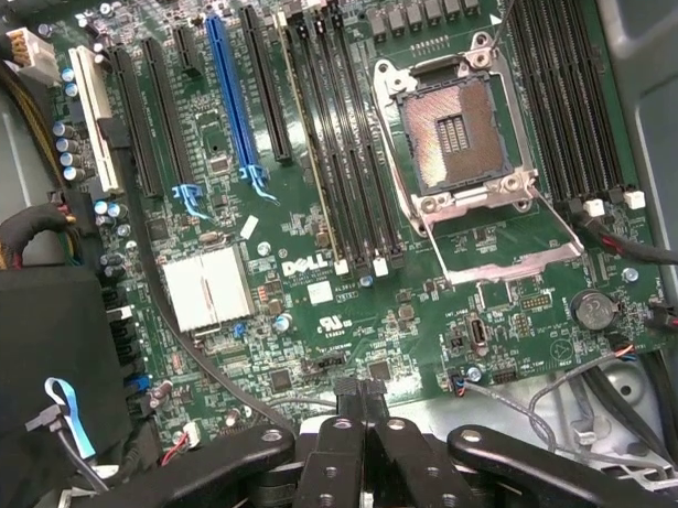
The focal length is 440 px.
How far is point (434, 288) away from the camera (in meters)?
0.250

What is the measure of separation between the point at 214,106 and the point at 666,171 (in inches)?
9.79

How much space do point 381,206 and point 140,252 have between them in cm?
14.5

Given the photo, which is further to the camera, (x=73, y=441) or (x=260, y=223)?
(x=260, y=223)

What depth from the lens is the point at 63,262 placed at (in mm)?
255

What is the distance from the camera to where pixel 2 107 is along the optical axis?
0.792 feet

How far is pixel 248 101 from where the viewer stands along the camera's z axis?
0.257 metres

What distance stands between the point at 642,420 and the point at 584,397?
3.3cm

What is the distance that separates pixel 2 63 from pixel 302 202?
181mm

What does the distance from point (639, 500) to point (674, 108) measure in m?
0.201

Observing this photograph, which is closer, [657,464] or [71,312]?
[71,312]

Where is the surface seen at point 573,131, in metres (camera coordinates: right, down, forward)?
(0.130, -0.068, 0.241)

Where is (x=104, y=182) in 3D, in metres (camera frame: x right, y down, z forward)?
(-0.137, -0.042, 0.251)

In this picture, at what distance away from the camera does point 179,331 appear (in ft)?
0.845

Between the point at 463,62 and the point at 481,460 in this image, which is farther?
the point at 463,62

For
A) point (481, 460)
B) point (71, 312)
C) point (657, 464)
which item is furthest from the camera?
point (657, 464)

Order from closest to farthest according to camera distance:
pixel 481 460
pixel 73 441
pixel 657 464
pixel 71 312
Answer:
pixel 481 460 < pixel 73 441 < pixel 71 312 < pixel 657 464

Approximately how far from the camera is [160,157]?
10.36 inches

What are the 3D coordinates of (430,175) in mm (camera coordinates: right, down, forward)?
(52, -44, 246)

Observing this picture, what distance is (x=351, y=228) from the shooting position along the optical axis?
24.9 centimetres

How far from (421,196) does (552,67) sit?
100mm

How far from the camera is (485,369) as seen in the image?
0.249 metres

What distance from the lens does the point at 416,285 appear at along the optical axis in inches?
9.89
